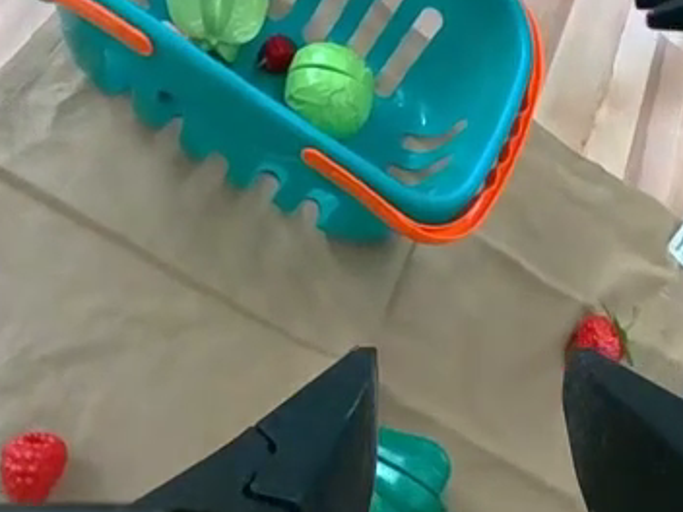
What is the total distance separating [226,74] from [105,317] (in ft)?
0.41

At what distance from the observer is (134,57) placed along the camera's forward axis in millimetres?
268

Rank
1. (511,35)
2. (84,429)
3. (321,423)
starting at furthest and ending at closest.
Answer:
(511,35)
(84,429)
(321,423)

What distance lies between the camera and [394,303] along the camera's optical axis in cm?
35.0

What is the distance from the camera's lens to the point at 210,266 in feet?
1.06

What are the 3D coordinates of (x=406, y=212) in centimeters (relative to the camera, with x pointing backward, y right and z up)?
(-26.4, 2.8, 1.8)

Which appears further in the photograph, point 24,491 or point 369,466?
point 24,491

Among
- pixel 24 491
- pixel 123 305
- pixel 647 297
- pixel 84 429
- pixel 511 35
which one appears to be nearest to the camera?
pixel 24 491

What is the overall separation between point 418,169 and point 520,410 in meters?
0.15

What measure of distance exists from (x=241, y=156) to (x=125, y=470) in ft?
0.48

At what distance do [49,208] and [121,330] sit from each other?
2.58 inches

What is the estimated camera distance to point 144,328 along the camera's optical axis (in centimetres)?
30.2

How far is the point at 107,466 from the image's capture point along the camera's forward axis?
277 mm

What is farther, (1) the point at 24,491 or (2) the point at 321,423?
(1) the point at 24,491

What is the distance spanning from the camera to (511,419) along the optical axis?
1.149 ft

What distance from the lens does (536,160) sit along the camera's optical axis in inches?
16.81

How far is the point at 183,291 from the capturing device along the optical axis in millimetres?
314

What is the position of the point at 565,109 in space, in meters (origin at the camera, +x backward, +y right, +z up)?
(-0.458, 0.169, 0.111)

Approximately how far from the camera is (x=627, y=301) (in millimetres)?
411

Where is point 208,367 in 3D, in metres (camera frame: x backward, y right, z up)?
(-0.305, -0.061, -0.053)

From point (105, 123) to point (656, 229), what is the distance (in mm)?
373

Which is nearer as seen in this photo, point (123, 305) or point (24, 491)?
point (24, 491)

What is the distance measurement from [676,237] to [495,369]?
0.20m
